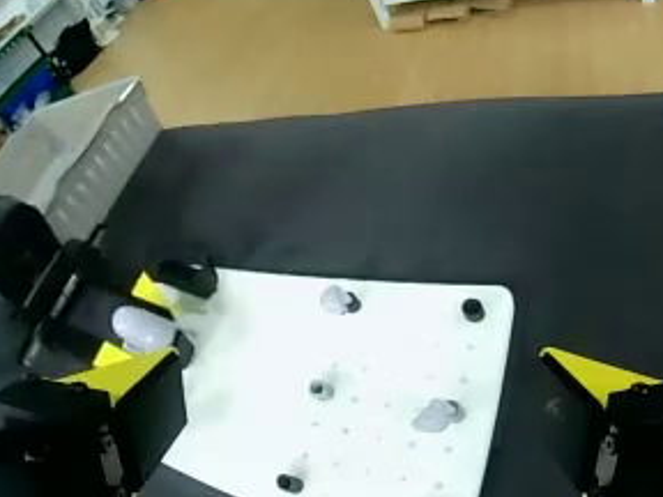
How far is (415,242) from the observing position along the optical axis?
33.1cm

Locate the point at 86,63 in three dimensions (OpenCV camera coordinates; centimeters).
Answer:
(-227.0, -159.9, 380.4)

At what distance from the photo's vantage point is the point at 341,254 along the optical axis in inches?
13.94

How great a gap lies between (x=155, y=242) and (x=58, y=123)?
41.6 cm

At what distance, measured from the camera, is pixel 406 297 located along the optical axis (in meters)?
0.303

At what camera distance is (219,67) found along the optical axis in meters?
2.433

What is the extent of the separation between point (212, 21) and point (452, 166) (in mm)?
3108

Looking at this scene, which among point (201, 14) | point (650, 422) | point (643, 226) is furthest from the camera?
point (201, 14)

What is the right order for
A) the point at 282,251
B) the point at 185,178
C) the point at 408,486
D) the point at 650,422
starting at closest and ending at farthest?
the point at 650,422, the point at 408,486, the point at 282,251, the point at 185,178

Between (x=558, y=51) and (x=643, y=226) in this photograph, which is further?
(x=558, y=51)

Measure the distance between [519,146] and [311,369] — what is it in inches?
8.54

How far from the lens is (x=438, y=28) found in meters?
1.817

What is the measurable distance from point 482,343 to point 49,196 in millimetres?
456

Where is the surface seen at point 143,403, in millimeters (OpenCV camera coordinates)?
(-38, 32, 90)

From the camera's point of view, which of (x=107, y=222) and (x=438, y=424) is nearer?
(x=438, y=424)

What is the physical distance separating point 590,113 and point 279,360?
0.288m

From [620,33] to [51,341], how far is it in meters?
1.802

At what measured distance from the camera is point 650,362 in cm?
21.4

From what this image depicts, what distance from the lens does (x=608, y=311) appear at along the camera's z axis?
0.241 metres

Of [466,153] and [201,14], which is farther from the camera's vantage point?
[201,14]

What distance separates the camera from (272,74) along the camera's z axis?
2.126 meters

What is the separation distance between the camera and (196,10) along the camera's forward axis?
10.874ft

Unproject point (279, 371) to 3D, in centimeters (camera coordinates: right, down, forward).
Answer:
(-3.4, 8.1, 31.2)
